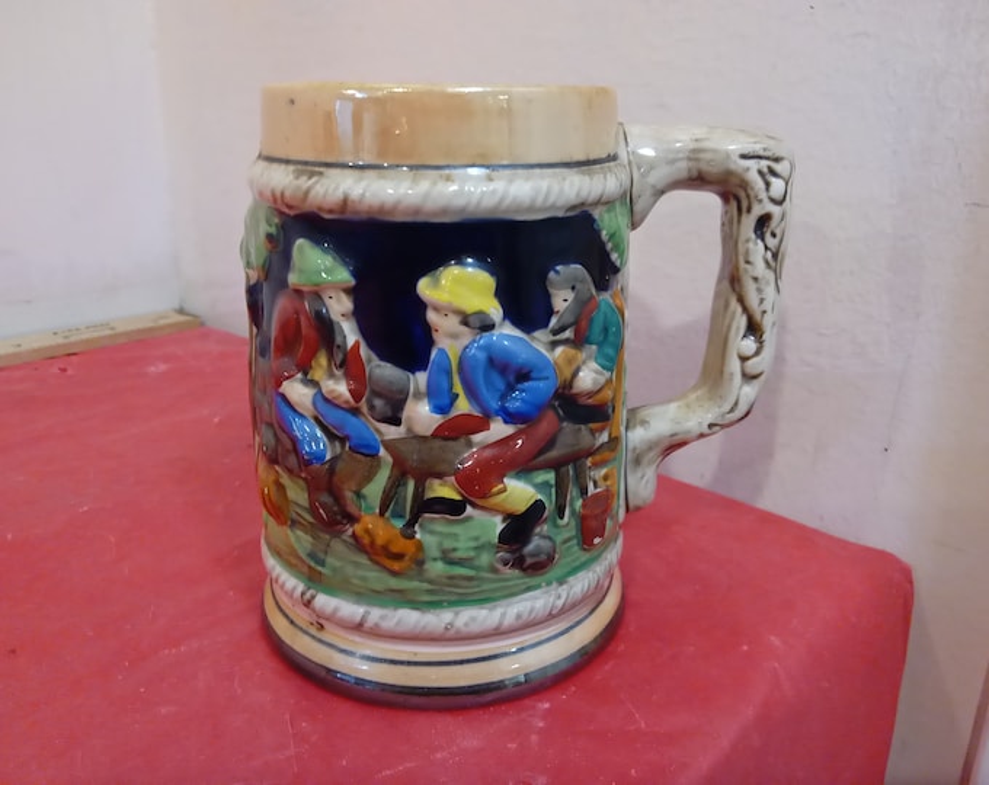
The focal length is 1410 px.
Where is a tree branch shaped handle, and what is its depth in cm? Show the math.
Pixel: (736, 282)
Edge pixels: (646, 503), (730, 131)
Size in the image = √((730 - 646)² + (503 - 131)²) = 381 px
Real size ≈ 9.1 cm
Depth = focal length × real size / size in the image = 1410 × 9.1 / 381 = 33.7 cm
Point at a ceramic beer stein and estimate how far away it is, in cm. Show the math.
Pixel: (473, 371)
Edge pixels: (386, 698), (547, 87)
Size in the image = √((547 - 386)² + (698 - 87)²) = 632 px
Real size ≈ 13.8 cm
Depth = focal length × real size / size in the image = 1410 × 13.8 / 632 = 30.8 cm
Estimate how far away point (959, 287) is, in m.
0.372
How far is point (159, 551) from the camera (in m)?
0.394
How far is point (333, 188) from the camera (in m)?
0.289
